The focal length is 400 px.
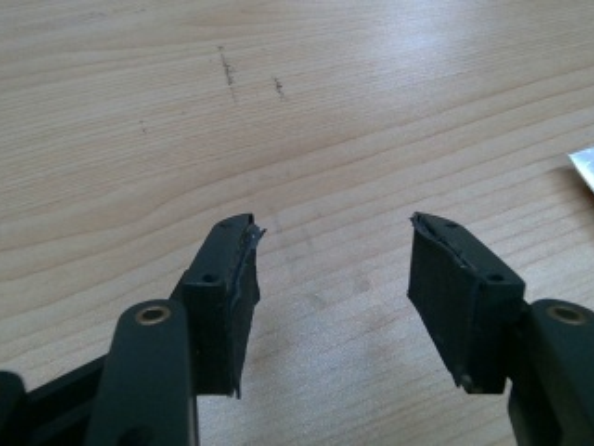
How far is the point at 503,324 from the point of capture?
73 mm

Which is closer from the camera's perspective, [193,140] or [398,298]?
[398,298]

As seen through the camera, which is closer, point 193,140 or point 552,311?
point 552,311

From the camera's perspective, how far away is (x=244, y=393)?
0.123 m

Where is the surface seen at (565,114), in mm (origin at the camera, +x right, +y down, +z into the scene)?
(117, -47, 175)

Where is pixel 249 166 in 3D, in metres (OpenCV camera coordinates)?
(-0.020, -0.023, 0.167)

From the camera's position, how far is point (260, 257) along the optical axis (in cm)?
14.6

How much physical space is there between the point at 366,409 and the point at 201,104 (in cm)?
14.3

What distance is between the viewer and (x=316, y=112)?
0.180 m

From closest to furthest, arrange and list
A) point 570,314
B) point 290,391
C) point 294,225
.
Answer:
1. point 570,314
2. point 290,391
3. point 294,225

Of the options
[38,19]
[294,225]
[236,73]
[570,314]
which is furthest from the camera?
[38,19]

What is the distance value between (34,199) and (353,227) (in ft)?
0.423

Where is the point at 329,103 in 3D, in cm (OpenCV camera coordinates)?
(1.5, -5.4, 18.3)

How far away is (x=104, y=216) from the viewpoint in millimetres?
157

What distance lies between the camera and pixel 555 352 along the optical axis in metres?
0.059

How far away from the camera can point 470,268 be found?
0.245 ft

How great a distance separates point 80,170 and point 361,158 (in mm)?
118

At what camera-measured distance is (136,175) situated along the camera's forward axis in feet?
0.545

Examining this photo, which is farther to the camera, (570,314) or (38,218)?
(38,218)

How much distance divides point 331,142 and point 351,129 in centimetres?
1.1

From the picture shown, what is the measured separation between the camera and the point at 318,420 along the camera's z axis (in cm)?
11.9

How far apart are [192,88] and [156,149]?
3.8cm

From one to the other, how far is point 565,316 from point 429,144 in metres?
0.113
